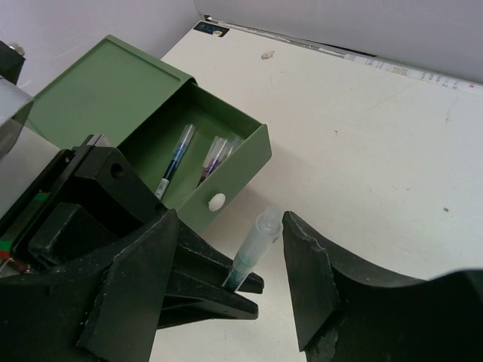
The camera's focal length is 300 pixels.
For this image, determine the depth of the blue pen @ column 190, row 128.
(A) 39.2 cm
(B) 18.8 cm
(C) 27.2 cm
A

For this image, determine the depth of the green box-shaped drawer tier @ column 119, row 93.
(A) 37.2 cm
(B) 19.8 cm
A

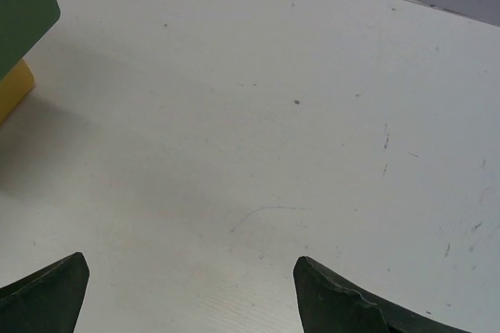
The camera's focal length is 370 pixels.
For this image, determine the depth of the green box-shaped drawer tier @ column 2, row 22.
(A) 26.0 cm
(B) 12.8 cm
A

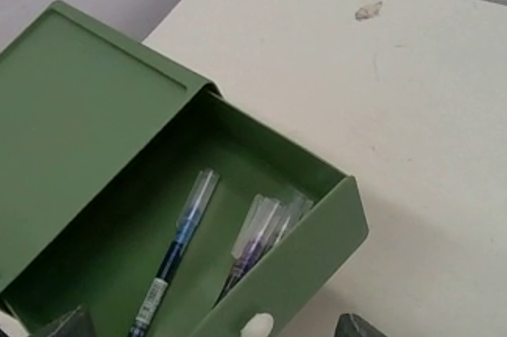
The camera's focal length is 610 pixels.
For this image, determine the depth of the blue pen @ column 205, row 181.
(A) 22.0 cm
(B) 41.5 cm
(C) 11.6 cm
(D) 78.4 cm
B

